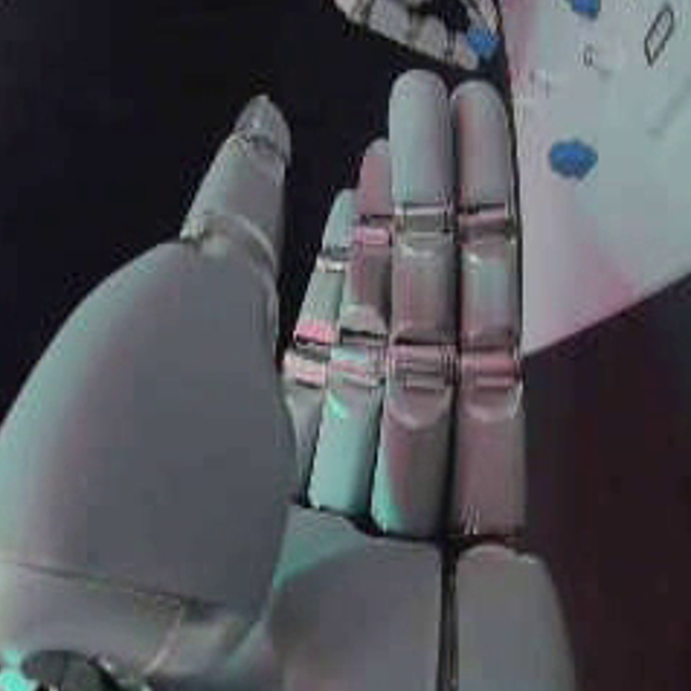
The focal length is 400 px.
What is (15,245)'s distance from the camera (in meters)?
0.633

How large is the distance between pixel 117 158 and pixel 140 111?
0.311 feet

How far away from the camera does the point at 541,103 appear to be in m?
0.262

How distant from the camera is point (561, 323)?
0.800 ft

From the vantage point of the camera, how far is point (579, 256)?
224 mm

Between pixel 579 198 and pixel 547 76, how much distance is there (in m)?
0.085

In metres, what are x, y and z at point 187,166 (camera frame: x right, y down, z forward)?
(-0.284, -0.263, 0.662)

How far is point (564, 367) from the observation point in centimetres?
23.9

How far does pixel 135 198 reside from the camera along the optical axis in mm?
649

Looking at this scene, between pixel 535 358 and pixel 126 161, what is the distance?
2.416 feet

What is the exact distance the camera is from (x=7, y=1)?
30.01 inches

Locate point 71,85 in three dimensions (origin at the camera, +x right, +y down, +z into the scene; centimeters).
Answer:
(-62.2, -48.6, 69.2)

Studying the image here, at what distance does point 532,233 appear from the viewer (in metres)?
0.285

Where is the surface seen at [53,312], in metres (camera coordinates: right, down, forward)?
(-0.542, -0.037, 0.614)

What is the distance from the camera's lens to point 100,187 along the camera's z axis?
652 millimetres
